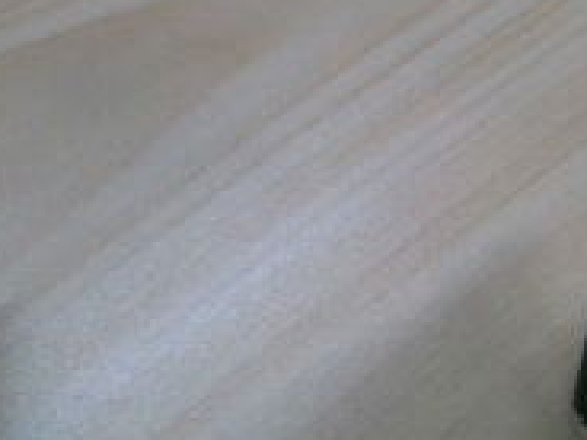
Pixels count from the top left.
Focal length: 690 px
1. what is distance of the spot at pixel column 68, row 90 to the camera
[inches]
About 6.6 in.
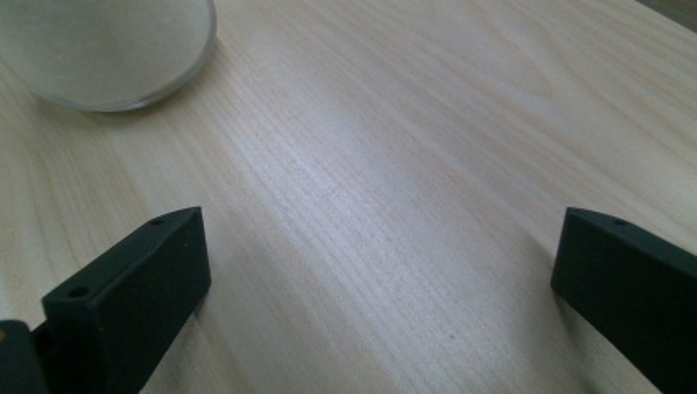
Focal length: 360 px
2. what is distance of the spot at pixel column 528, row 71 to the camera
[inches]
About 7.7 in.
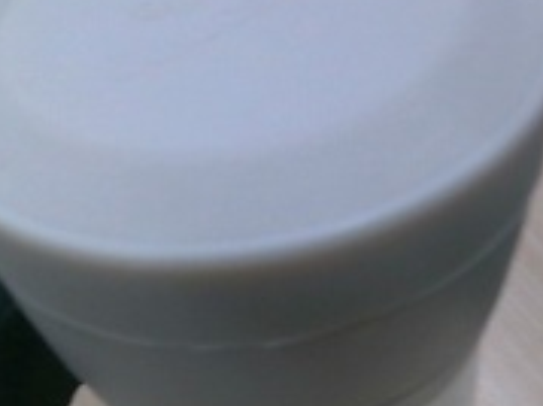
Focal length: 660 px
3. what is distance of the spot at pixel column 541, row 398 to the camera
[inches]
About 7.4 in.
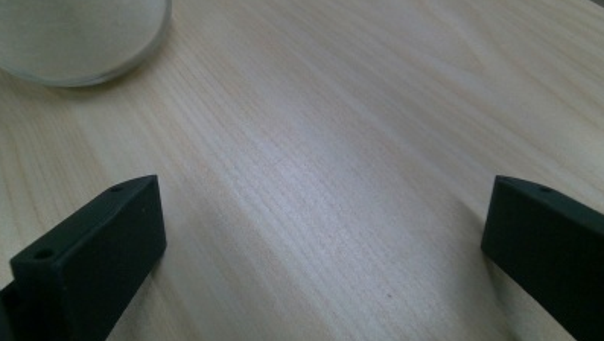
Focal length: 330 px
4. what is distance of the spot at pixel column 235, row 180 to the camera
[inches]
About 5.9 in.
